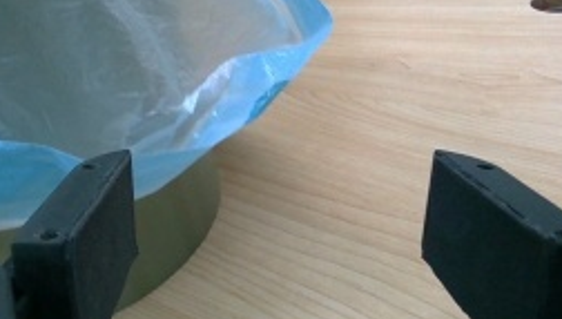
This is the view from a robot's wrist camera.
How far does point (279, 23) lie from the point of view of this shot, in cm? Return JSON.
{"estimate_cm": 23.1}
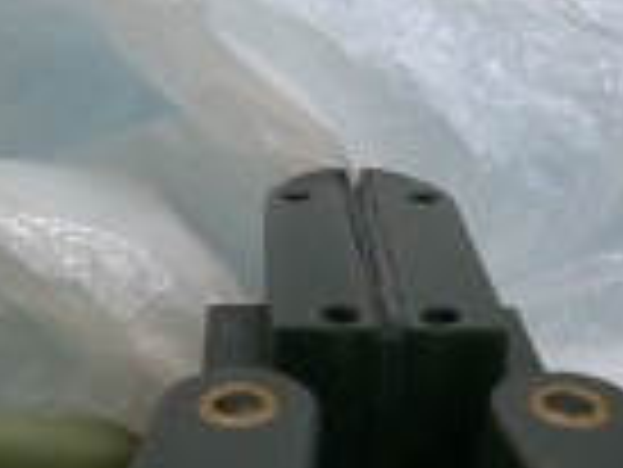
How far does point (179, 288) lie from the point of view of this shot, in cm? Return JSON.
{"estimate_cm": 12.0}
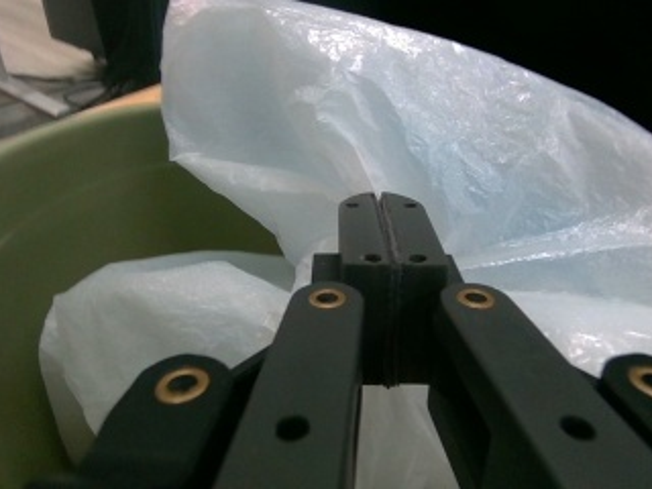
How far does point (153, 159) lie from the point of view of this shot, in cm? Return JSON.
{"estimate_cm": 22.6}
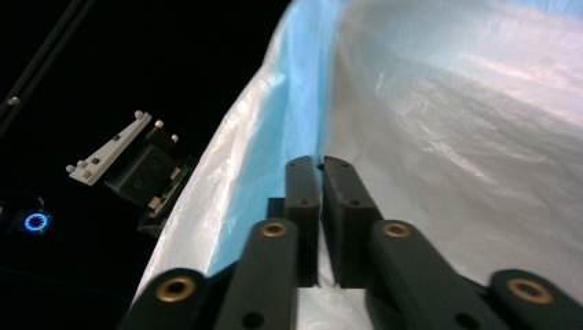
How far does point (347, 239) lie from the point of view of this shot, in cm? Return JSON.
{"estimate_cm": 7.9}
